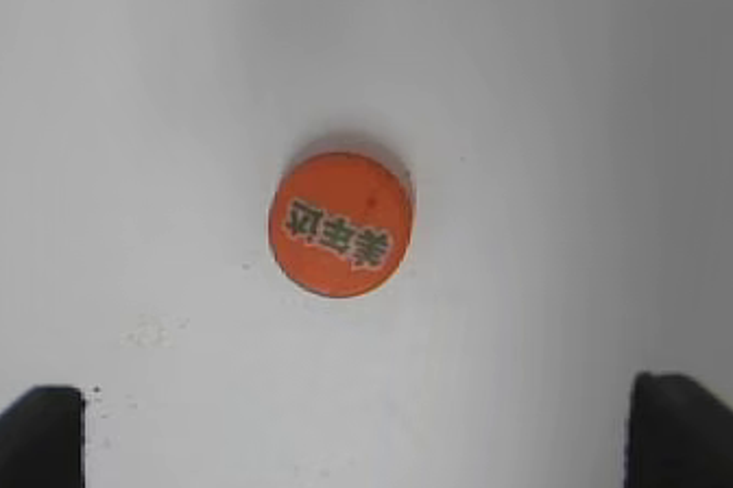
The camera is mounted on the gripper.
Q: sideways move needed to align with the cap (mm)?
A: 1 left
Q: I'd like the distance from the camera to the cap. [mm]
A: 208
